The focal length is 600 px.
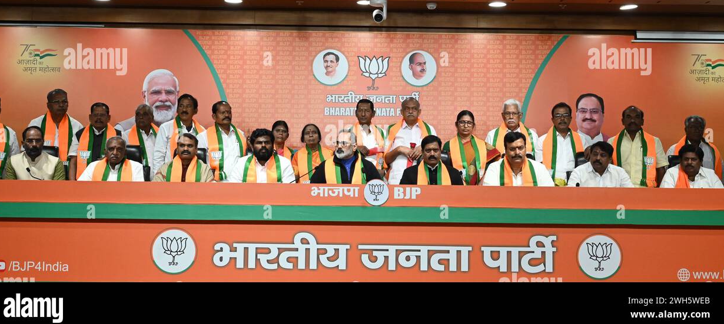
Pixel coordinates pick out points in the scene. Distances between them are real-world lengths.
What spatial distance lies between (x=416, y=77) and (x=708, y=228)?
10.3 feet

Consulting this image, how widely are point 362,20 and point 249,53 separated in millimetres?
1233

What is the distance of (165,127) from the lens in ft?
19.7

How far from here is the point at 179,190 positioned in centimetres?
392

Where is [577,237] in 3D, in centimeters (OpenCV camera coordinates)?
(141, 50, 395)

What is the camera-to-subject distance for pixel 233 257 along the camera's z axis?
12.8 feet

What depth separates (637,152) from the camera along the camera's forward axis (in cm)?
599

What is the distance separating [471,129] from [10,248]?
3.99 metres

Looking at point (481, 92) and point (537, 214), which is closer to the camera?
point (537, 214)

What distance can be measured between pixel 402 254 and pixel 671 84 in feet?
13.2

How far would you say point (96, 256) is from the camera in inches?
152

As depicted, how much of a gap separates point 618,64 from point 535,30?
3.03ft

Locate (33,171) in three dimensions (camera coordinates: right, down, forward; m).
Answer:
(-2.73, 0.08, 4.95)

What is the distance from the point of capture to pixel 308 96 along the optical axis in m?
6.21

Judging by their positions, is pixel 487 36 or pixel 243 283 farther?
pixel 487 36

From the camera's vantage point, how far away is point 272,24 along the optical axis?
6.20m

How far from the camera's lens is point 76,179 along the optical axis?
19.3 ft

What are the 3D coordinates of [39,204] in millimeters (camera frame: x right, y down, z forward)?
(-2100, 280, 3874)

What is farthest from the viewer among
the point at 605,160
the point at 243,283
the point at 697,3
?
the point at 697,3

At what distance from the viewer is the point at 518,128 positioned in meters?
6.17

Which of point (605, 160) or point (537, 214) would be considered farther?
point (605, 160)

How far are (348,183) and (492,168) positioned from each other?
3.61ft

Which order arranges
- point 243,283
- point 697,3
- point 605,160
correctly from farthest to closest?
point 697,3 > point 605,160 > point 243,283
